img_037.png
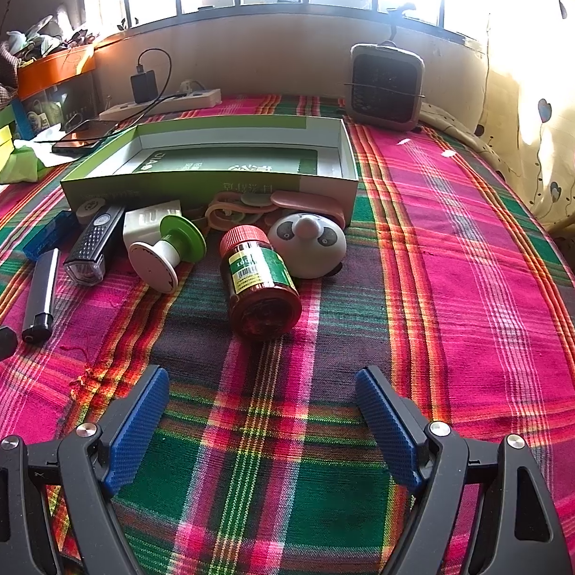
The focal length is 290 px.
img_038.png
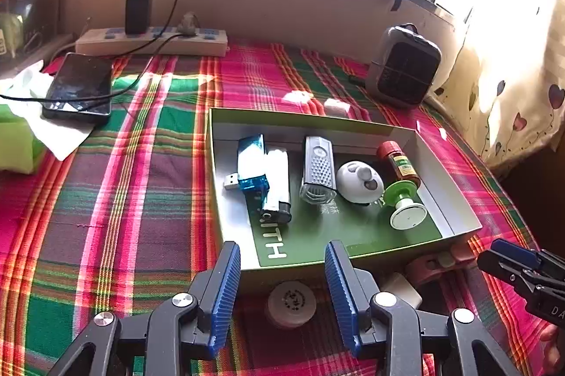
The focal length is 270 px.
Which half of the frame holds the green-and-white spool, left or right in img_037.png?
Left.
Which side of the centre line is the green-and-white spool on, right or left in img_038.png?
Right.
